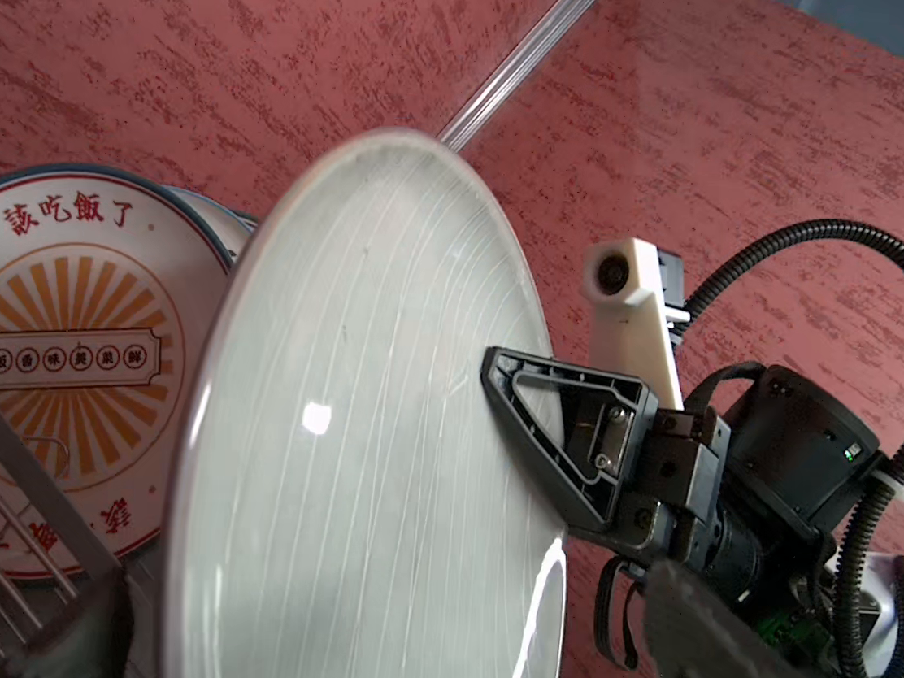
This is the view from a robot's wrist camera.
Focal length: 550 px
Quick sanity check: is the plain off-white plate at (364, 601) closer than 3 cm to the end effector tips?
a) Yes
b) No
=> b) No
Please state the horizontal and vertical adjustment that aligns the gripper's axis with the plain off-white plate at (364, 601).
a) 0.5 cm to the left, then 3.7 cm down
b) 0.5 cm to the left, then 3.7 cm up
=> a) 0.5 cm to the left, then 3.7 cm down
